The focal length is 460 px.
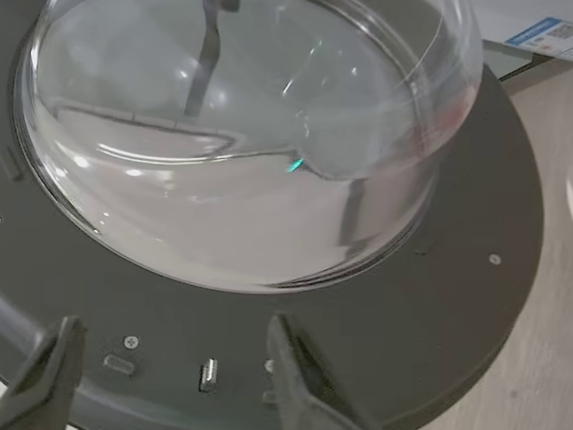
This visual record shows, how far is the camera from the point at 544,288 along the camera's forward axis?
26.99 inches

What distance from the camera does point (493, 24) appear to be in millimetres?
596

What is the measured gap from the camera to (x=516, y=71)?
0.720 m

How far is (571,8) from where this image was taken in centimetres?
55.5

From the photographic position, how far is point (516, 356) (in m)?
0.702

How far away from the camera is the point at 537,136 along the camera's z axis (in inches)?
30.39

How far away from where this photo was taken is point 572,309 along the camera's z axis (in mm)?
642

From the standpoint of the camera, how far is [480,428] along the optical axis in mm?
721

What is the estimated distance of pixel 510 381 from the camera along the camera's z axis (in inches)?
27.43
